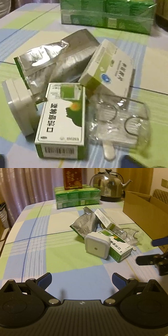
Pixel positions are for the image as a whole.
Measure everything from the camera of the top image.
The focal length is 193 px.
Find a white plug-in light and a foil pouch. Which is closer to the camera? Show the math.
White plug-in light: at (22, 107), depth ≈ 21.9 cm
Foil pouch: at (63, 58), depth ≈ 31.0 cm
Comparison: 21.9 < 31.0
Closer to the camera: white plug-in light
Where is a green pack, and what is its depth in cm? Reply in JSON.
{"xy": [104, 7], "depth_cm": 45.1}
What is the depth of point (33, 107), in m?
0.228
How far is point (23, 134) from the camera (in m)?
0.246
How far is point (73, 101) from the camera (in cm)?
25.7
